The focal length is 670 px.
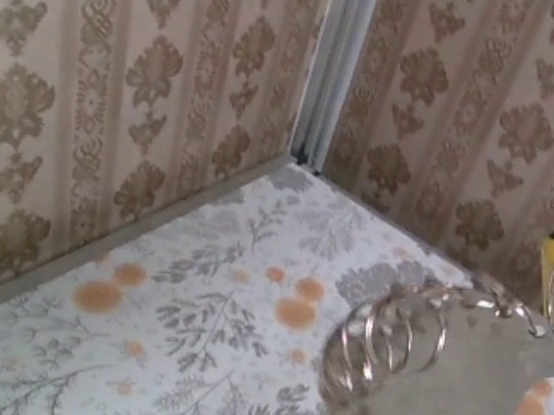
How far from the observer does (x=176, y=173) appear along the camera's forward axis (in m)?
0.751

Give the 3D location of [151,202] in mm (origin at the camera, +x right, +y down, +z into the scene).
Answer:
(-134, -5, 741)

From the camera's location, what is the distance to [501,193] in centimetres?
77.9

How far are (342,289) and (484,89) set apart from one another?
286 mm

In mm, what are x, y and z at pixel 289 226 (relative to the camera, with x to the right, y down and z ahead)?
(16, 21, 760)

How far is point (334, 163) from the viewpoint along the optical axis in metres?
0.927

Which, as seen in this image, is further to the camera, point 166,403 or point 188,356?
point 188,356

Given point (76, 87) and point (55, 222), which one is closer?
point (76, 87)

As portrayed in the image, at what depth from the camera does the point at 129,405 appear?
530mm

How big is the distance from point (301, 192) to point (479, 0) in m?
0.303

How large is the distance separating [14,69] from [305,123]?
0.448 m

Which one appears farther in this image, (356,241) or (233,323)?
(356,241)

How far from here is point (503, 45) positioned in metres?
0.717

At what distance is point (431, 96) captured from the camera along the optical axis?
79.5cm

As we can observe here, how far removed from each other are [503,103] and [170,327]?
0.440 meters

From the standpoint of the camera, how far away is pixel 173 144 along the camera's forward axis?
716 mm

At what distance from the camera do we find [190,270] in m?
0.665
